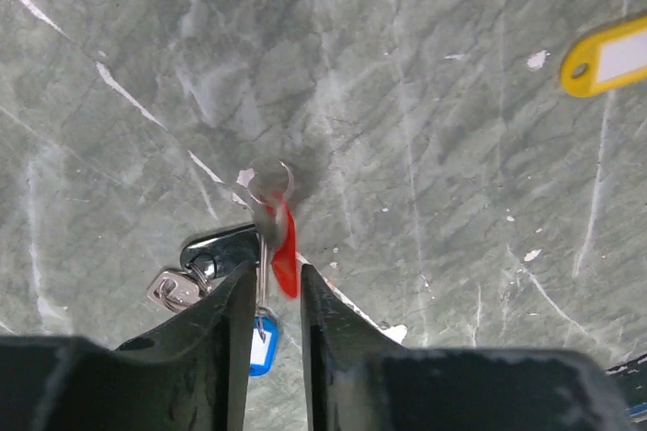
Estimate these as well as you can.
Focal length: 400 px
**Question:** Cropping away the half of the image with the yellow tag at <629, 52>, which half would be kept, right or left?
[a] right [b] left
**Answer:** [b] left

**Question:** If you had to nudge the yellow tag at <629, 52> out of the gripper's reach, which direction, right or left, in the camera frame would you nudge it?
[a] left [b] right
**Answer:** [b] right

